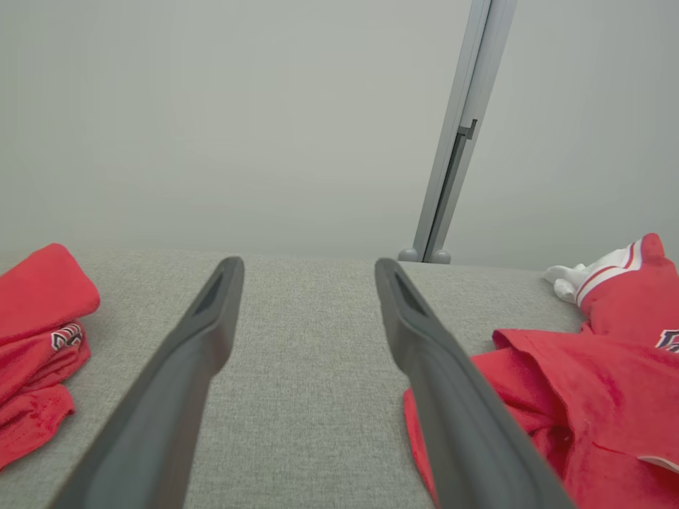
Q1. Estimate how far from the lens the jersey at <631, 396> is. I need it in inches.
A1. 8.8

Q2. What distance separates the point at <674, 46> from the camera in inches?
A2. 22.5

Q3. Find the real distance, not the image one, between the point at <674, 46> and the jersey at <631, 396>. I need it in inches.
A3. 26.8

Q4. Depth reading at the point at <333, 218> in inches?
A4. 26.7

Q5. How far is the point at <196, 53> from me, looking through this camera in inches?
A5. 20.5

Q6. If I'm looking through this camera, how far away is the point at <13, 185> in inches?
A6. 23.2

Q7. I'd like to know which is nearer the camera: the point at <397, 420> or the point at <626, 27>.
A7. point at <397, 420>

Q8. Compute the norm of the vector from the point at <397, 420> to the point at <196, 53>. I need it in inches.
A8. 22.9

